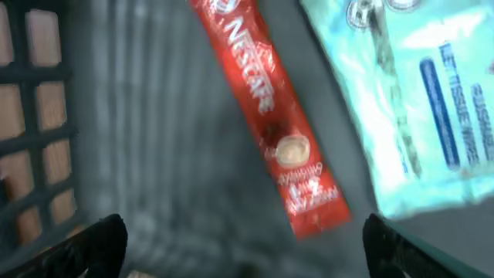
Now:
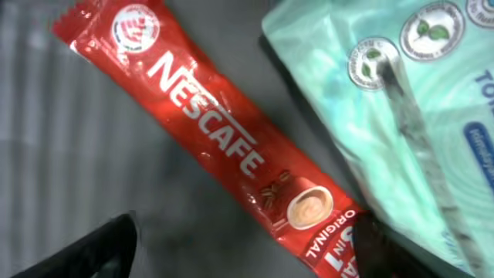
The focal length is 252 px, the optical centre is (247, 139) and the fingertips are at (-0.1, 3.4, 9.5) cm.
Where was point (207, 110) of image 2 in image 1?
[250, 62]
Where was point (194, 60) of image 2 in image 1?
[255, 25]
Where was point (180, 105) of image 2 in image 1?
[235, 56]
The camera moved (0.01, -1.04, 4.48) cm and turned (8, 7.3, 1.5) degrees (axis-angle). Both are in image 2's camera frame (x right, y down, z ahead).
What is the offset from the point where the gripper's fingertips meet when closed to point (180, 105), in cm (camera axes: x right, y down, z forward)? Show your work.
In image 1: (235, 56)
Lens distortion: small
Corrected for the turn = (235, 56) rotated by (-8, -7.3, -1.5) degrees = (202, 93)
Shift in x = 202 - 180 = 22 px
Pixels from centre = 202 - 247 = -45 px
Depth = (focal length * move right - pixels from centre * move ahead) / shift = (252 * 0.01 - (-45) * 4.48) / 22 = (2.52 - (-201.6)) / 22 = 204.12 / 22 = 9.3 cm
Right of the camera = (x - centre x) * depth / focal length = (180 - 247) * 9.3 / 252 = -2.5 cm
Down from the camera = (y - centre y) * depth / focal length = (105 - 139) * 9.3 / 252 = -1.3 cm
Offset = (right, down, depth) - fingertips = (-2.5, -1.3, 9.3) - (-0.1, 3.4, 9.5) = (-2.4, -4.7, -0.2) cm
Would closing now pinch that exact spot? no
